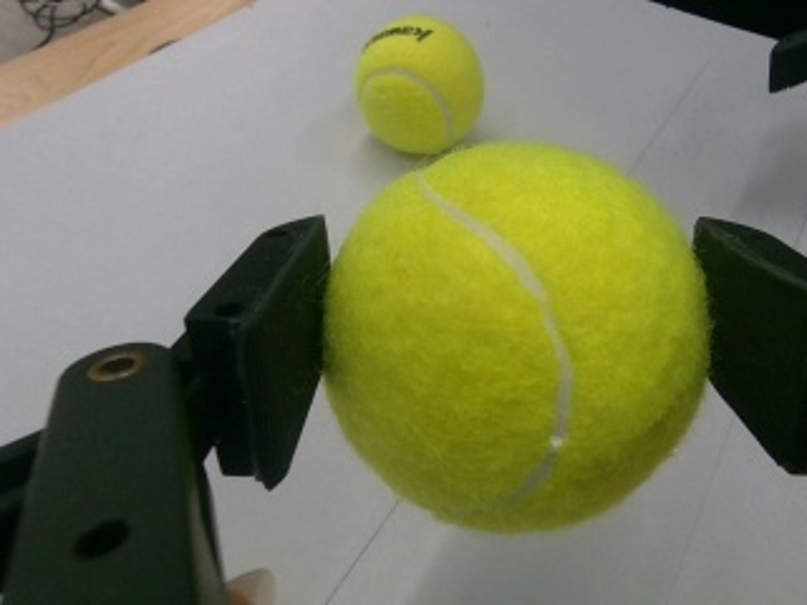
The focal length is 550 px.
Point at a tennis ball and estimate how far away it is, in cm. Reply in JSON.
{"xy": [515, 308], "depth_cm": 8.1}
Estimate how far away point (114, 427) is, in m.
0.062
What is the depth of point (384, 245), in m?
0.091
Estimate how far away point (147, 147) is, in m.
0.292
